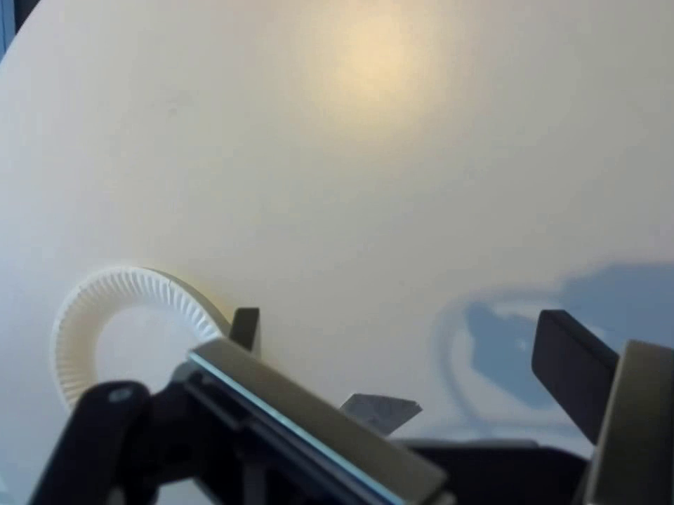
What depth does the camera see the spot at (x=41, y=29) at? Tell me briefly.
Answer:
From the viewpoint of this photo, the spot at (x=41, y=29) is 473mm away.
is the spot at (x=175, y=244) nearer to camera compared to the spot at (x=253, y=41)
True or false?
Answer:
false
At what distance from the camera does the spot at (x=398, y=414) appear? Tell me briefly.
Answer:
Seen from the camera, the spot at (x=398, y=414) lies at a depth of 455mm.
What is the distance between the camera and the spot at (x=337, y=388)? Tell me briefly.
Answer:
The spot at (x=337, y=388) appears at a camera distance of 467mm.
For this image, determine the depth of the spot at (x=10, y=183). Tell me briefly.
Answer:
The spot at (x=10, y=183) has a depth from the camera of 516mm.
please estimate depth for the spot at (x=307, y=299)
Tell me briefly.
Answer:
The spot at (x=307, y=299) sits 455mm from the camera.
